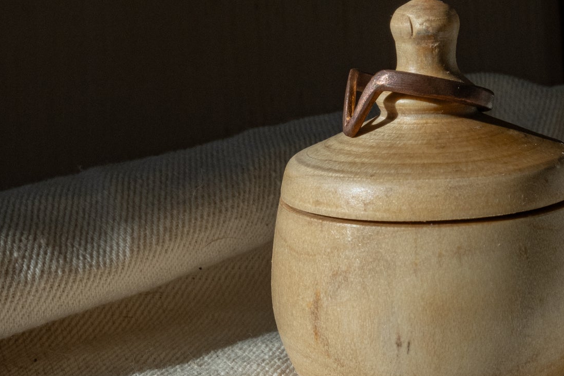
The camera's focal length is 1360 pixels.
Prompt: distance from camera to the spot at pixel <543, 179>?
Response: 20.0 centimetres.

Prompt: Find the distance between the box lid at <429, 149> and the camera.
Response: 20.2 centimetres.

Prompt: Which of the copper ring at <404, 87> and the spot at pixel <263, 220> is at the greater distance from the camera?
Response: The spot at pixel <263, 220>.

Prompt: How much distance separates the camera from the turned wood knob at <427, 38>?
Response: 21.2 centimetres.

